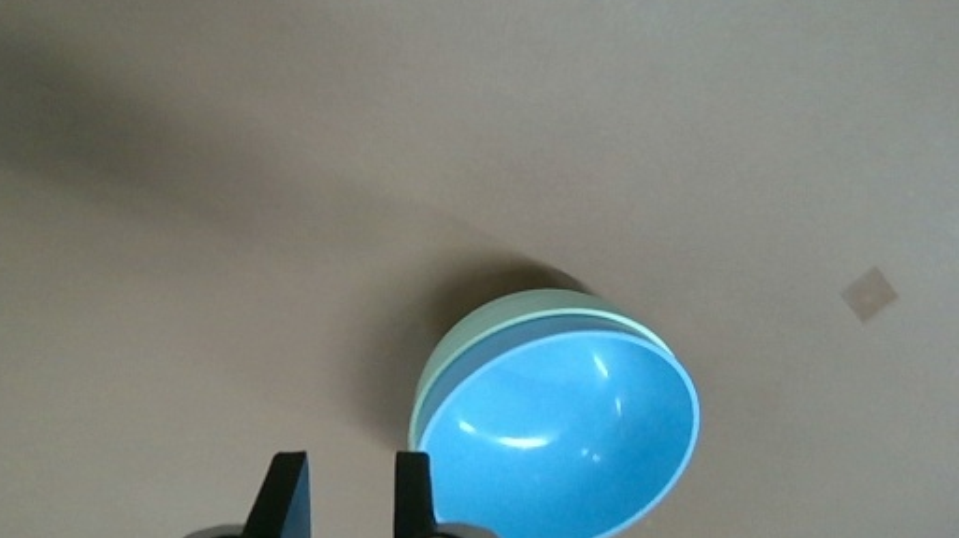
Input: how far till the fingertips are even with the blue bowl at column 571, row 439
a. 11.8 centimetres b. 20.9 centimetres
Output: b. 20.9 centimetres
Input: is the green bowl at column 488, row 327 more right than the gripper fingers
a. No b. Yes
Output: b. Yes
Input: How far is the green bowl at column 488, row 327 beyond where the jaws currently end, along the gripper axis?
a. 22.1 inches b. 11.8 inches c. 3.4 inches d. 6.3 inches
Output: d. 6.3 inches
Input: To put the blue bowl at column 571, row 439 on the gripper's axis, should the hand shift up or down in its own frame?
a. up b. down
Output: b. down
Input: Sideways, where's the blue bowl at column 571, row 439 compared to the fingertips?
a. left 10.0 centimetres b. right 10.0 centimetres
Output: b. right 10.0 centimetres
